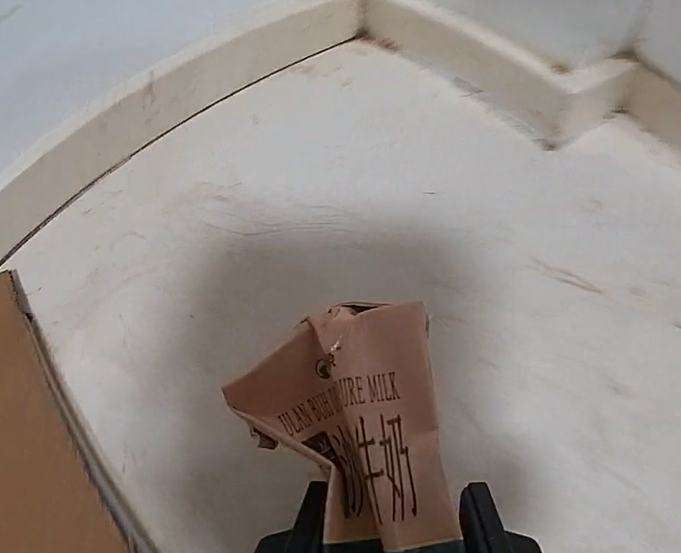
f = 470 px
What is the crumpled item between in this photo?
It is between the two black gripper fingers at the bottom of the photo.
What's the camera depth reading for the surface at column 244, row 153 in m? Format: JSON
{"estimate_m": 0.246}
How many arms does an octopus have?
Eight arms
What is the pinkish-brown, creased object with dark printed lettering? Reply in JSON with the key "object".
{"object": "crumpled milk carton"}
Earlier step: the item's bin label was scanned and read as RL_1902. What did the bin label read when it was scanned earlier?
The bin label read RL_1902.
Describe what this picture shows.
A gripper with black fingers is at a crushed pinkish-brown milk carton above a scuffed white surface with a raised pale edge, and a brown cardboard-like piece is at the lower left.
